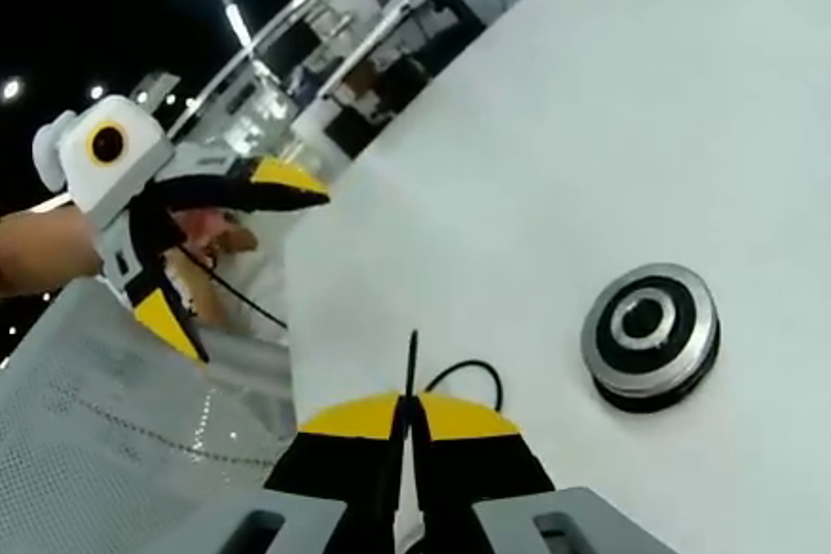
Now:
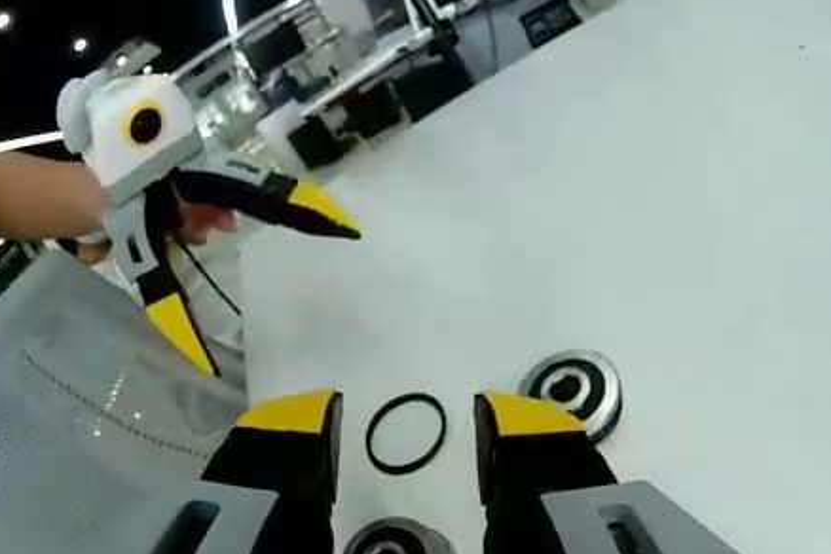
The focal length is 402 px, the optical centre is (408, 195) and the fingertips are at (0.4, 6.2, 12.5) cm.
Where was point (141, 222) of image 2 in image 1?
[127, 237]
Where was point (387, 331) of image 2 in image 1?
[431, 298]
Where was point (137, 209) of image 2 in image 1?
[122, 226]
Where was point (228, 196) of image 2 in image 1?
[205, 194]
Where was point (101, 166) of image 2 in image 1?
[77, 193]
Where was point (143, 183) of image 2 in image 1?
[122, 200]
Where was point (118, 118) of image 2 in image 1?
[81, 144]
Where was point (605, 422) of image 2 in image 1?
[701, 356]
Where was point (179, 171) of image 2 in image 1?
[156, 182]
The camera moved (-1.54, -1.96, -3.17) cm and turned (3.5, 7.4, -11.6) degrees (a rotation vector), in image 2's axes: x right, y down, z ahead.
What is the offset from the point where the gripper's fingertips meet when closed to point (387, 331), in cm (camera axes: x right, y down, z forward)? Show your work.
Same point in image 1: (431, 298)
Lens distortion: small
With the camera's turn undone = (431, 298) rotated by (-3.5, -7.4, 11.6) degrees = (355, 322)
Shift in x = 355 - 387 = -32 px
Pixels from centre = 355 - 408 = -53 px
Depth = (focal length * move right - pixels from centre * move ahead) / shift = (402 * (-1.54) - (-53) * (-3.17)) / (-32) = (-619.08 - 168.01) / (-32) = -787.09 / (-32) = 24.6 cm
Right of the camera ~ -1.3 cm
Down from the camera ~ 8.6 cm
Offset = (right, down, depth) - fingertips = (-1.3, 8.6, 24.6) - (0.4, 6.2, 12.5) = (-1.7, 2.4, 12.1) cm
If I closed now, would that point be between the fingertips? no
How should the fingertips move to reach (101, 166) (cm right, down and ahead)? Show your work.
Same point in image 1: (77, 193)
Lens distortion: too large to triangulate
Depth ~ 17.9 cm
Right of the camera ~ -17.4 cm
Down from the camera ~ -1.7 cm
Offset = (right, down, depth) - fingertips = (-17.4, -1.7, 17.9) - (0.4, 6.2, 12.5) = (-17.8, -7.9, 5.4) cm
If I closed now, would that point be between the fingertips? no
